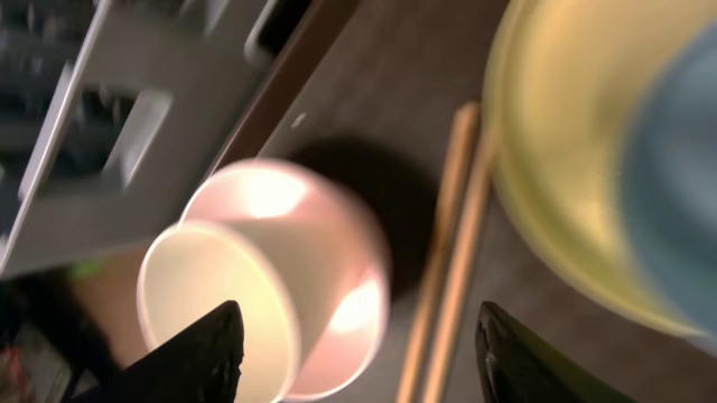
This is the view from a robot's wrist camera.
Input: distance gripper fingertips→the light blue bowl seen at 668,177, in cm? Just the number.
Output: 15.0
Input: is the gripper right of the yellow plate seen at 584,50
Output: no
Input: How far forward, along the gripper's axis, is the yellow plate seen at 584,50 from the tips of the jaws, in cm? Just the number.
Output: 9.6
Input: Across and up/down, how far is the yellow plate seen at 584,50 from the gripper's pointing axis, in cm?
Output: 9.8 to the right and 6.5 up
